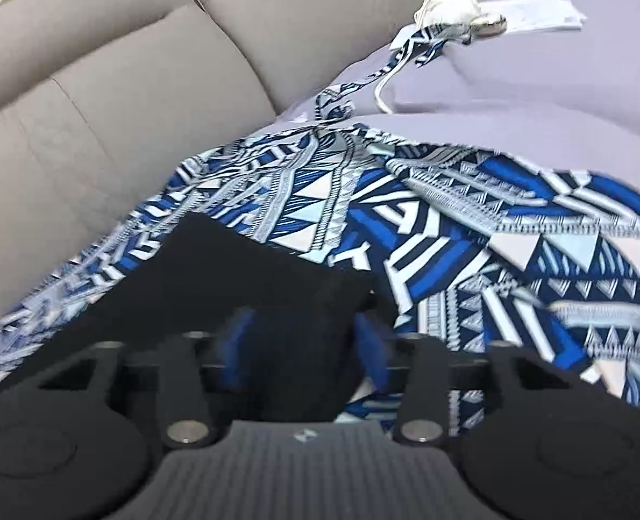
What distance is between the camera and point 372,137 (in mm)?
305

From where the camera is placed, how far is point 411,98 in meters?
0.448

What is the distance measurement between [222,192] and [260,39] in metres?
0.370

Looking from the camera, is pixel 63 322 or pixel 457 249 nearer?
pixel 457 249

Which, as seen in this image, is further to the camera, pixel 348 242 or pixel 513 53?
pixel 513 53

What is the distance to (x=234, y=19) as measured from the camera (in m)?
0.569

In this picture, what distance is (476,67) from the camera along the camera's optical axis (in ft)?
1.389

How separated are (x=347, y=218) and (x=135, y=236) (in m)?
0.239

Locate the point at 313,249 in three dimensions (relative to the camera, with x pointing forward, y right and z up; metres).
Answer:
(0.252, -0.004, 0.006)

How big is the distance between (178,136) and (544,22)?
1.847ft

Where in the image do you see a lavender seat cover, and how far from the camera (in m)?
(552, 81), 0.341 m

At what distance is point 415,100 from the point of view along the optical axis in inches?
17.34

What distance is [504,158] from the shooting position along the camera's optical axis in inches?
10.12

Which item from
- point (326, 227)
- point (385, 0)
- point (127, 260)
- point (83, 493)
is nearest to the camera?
point (83, 493)

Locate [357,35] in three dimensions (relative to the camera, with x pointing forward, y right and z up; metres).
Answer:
(0.682, 0.075, 0.430)

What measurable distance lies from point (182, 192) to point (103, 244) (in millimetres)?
122

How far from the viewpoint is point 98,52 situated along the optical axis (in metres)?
0.456

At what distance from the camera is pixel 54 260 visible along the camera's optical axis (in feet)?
1.418
